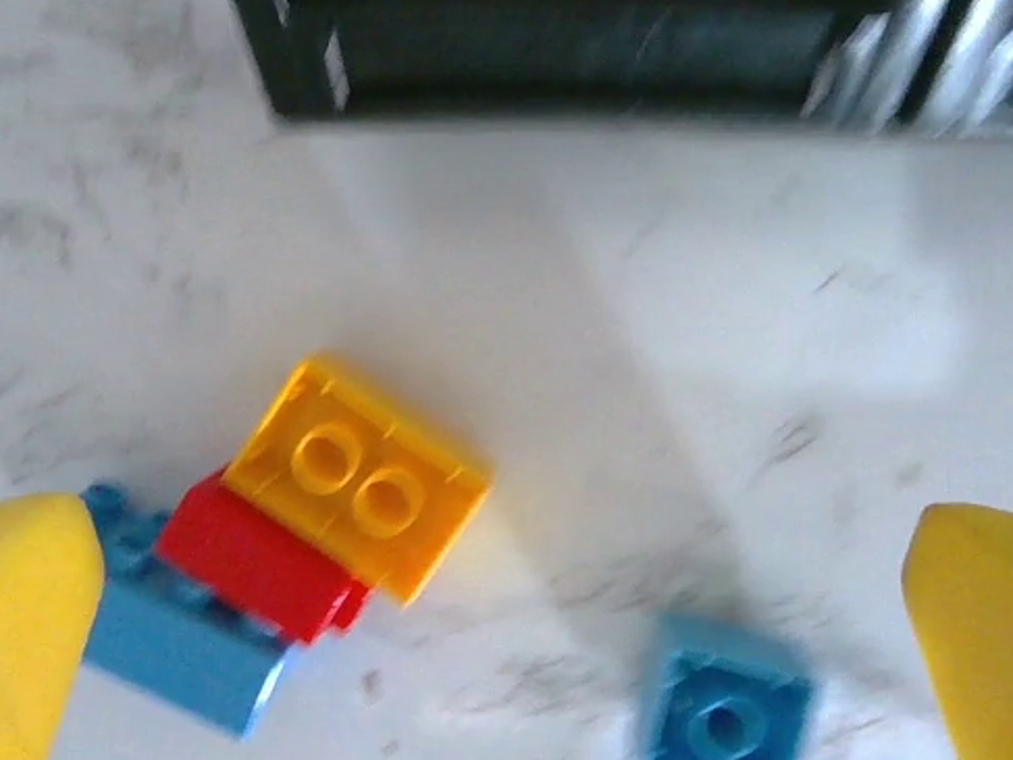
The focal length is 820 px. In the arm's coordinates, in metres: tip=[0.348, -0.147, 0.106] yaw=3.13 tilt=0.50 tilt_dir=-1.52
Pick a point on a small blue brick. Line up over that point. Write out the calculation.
Small blue brick: pixel (724, 719)
Going straight down, the gripper lands at: (515, 411)
Gap right in the image ≈ 0.046 m
Gap up in the image ≈ -0.061 m
Image right, in the arm's axes = (cos(yaw), sin(yaw)) = (cos(3.13), sin(3.13)) = (-1.000, 0.012)
Image up, in the arm's axes = (-sin(yaw), cos(yaw)) = (-0.012, -1.000)
Move = gap right · image right + gap up · image up = 0.046 · (-1.000, 0.012) + (-0.061) · (-0.012, -1.000) = (-0.045, 0.062) m
Goal = tip + move = (0.348, -0.147) + (-0.045, 0.062) = (0.303, -0.085) m
Distance to move = √((-0.045)² + 0.062²) = 0.077 m
Already lined up (within 0.02 m)? 0.077 ≥ 0.02, so no
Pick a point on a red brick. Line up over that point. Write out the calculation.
Red brick: pixel (263, 559)
Going straight down, the gripper lands at: (515, 411)
Gap right in the image ≈ -0.050 m
Gap up in the image ≈ -0.027 m
Image right, in the arm's axes = (cos(yaw), sin(yaw)) = (cos(3.13), sin(3.13)) = (-1.000, 0.012)
Image up, in the arm's axes = (-sin(yaw), cos(yaw)) = (-0.012, -1.000)
Move = gap right · image right + gap up · image up = -0.050 · (-1.000, 0.012) + (-0.027) · (-0.012, -1.000) = (0.050, 0.026) m
Goal = tip + move = (0.348, -0.147) + (0.050, 0.026) = (0.398, -0.121) m
Distance to move = √(0.050² + 0.026²) = 0.056 m
Already lined up (within 0.02 m)? 0.056 ≥ 0.02, so no
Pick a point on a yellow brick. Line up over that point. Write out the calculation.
Yellow brick: pixel (354, 473)
Going straight down, the gripper lands at: (515, 411)
Gap right in the image ≈ -0.033 m
Gap up in the image ≈ -0.010 m
Image right, in the arm's axes = (cos(yaw), sin(yaw)) = (cos(3.13), sin(3.13)) = (-1.000, 0.012)
Image up, in the arm's axes = (-sin(yaw), cos(yaw)) = (-0.012, -1.000)
Move = gap right · image right + gap up · image up = -0.033 · (-1.000, 0.012) + (-0.010) · (-0.012, -1.000) = (0.033, 0.010) m
Goal = tip + move = (0.348, -0.147) + (0.033, 0.010) = (0.381, -0.137) m
Distance to move = √(0.033² + 0.010²) = 0.034 m
Already lined up (within 0.02 m)? 0.034 ≥ 0.02, so no
